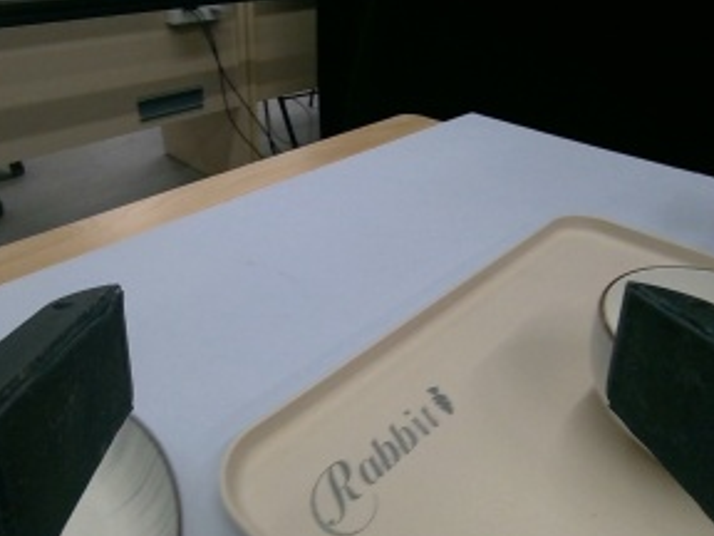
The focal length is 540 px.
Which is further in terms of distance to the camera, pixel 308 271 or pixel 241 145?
pixel 241 145

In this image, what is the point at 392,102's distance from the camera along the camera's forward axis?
138.6 cm

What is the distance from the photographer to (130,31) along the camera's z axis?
4.188 feet

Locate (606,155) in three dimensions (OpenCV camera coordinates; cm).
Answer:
(27.3, -12.4, 61.9)

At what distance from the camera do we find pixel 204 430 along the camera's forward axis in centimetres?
26.3

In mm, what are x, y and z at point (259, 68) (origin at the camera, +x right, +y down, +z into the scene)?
(-299, -604, 1615)

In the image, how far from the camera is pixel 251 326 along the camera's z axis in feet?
1.096

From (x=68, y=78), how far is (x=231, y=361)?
47.37 inches

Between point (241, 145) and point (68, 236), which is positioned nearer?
point (68, 236)

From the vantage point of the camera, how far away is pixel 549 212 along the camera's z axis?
0.491 meters

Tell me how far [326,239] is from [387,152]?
0.203m

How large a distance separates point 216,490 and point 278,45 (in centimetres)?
161.2

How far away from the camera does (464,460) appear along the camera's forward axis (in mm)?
259

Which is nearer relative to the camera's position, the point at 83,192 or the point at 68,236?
the point at 68,236

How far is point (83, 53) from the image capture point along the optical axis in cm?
121.6

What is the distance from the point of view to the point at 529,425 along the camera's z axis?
11.04 inches

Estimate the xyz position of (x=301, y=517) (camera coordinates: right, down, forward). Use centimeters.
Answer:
(-2.4, 10.6, 22.6)

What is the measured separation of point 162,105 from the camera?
1.434 metres

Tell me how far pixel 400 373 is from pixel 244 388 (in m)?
0.087

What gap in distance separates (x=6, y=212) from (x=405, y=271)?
170.4 cm

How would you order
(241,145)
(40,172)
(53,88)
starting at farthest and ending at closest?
(40,172) > (241,145) > (53,88)

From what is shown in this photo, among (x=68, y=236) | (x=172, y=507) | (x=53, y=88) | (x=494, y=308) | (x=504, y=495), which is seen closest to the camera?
(x=172, y=507)

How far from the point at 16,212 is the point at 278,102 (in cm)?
98.1
